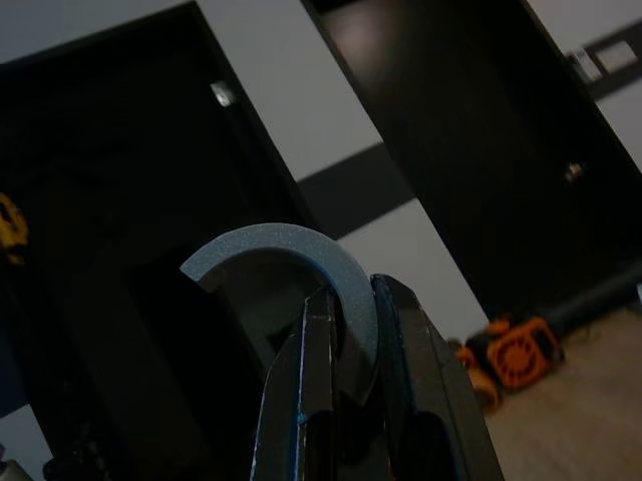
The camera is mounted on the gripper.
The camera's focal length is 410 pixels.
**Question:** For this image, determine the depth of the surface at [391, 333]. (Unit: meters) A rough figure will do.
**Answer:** It's roughly 0.08m from the lens.

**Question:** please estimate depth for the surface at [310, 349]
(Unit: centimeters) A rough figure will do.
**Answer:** Maybe 8cm.

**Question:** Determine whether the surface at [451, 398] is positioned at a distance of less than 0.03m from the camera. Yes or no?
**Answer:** no

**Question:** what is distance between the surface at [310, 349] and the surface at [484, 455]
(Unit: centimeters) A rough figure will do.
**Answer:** They're about 3cm apart.

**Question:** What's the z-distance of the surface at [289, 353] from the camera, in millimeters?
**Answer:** It's 80mm away.

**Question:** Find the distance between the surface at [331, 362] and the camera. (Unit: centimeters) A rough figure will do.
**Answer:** Its depth is about 8cm.

